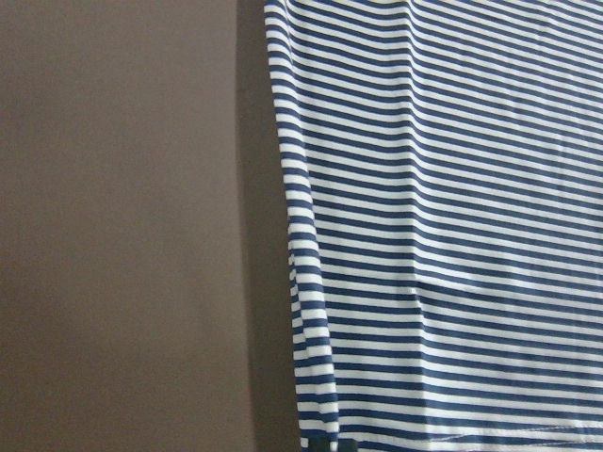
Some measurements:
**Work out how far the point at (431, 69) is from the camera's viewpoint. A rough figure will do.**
about 25 centimeters

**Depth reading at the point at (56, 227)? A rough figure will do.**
about 17 centimeters

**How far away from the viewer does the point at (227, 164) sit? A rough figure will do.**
about 19 centimeters

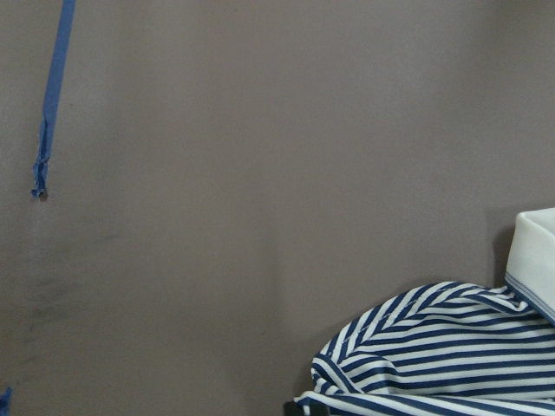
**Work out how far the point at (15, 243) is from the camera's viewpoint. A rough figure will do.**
about 24 centimeters

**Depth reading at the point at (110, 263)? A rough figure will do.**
about 23 centimeters

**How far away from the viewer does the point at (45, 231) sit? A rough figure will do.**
about 24 centimeters

